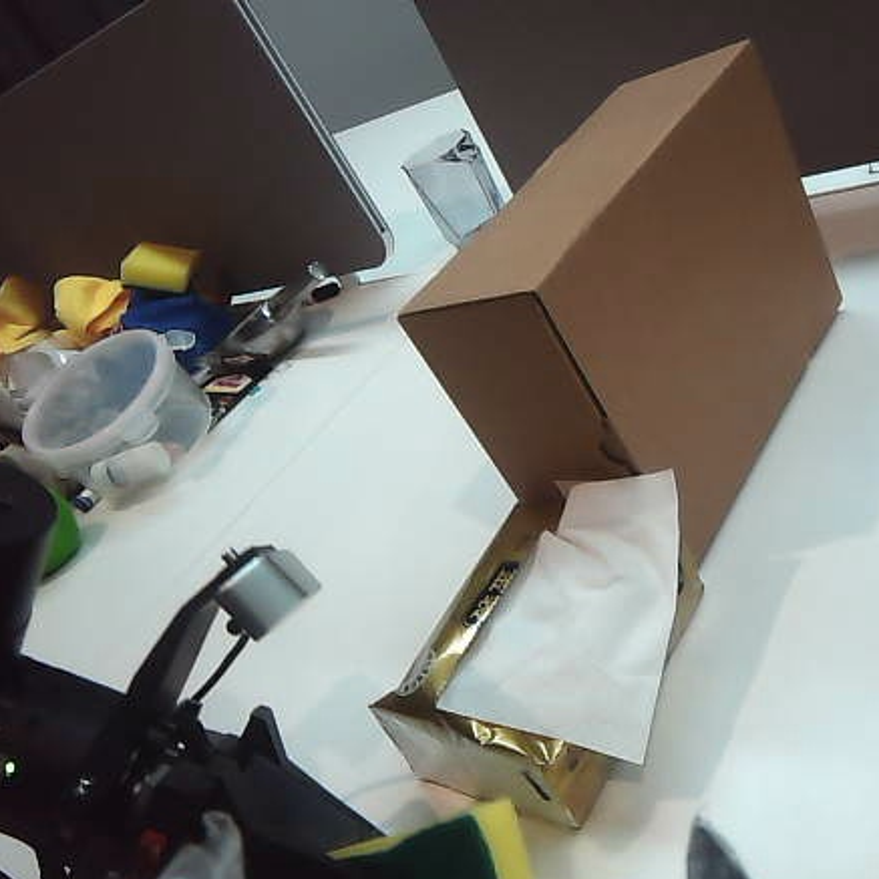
<question>Would the brown cardboard box at <644, 302> be cut away before the middle if you cropped the photo bit by bit from its right side?</question>
<answer>Yes.</answer>
<question>Compared with the spot now at the image centre, does the brown cardboard box at <644, 302> slip out of the picture earlier or later when the camera turns right?</question>
<answer>Later.</answer>
